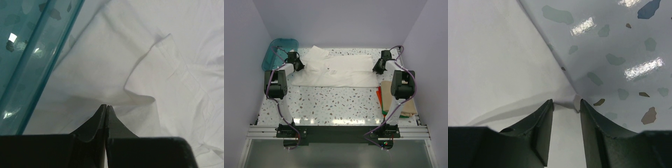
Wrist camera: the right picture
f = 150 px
Checking alignment with the white cloth located at <490, 50>: does the arm go left or right?
(A) left
(B) right
A

Estimate the camera's range to the white cloth located at <490, 50>.
(A) 3.9 centimeters
(B) 10.2 centimeters
(C) 6.3 centimeters
(D) 16.6 centimeters
D

